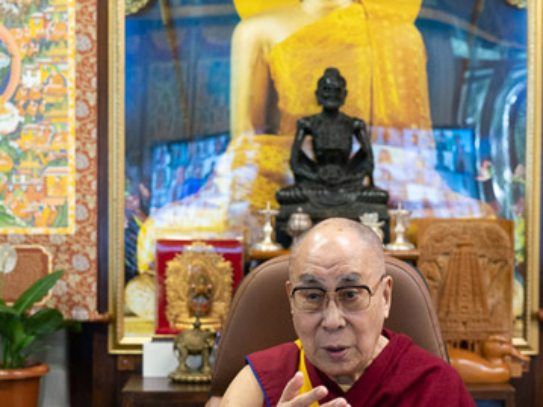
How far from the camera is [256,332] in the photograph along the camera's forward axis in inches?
105

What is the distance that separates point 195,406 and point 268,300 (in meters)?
1.06

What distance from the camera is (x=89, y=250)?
433 centimetres

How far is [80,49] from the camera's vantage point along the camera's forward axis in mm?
4331

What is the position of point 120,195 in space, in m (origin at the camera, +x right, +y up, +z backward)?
(-0.69, 0.03, -4.34)

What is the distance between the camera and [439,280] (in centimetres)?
398

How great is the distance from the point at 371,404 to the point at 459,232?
71.7 inches

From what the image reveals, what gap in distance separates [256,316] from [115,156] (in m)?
1.86

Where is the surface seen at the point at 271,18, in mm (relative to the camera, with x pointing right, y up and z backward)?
(1, 862, -4388)

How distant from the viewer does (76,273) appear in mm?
4331

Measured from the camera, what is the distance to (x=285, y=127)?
14.3 feet

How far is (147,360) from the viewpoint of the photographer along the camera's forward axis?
13.2 ft

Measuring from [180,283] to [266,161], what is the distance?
27.4 inches

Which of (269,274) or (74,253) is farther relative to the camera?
(74,253)

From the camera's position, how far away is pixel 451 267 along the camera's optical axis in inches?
157

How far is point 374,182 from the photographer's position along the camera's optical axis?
4.29m

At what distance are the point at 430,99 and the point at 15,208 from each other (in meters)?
1.96

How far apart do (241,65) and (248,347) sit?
200 cm

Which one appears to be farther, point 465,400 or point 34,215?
point 34,215

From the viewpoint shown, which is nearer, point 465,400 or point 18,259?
point 465,400

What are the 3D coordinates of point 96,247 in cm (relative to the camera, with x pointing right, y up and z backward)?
(-80, -20, -434)
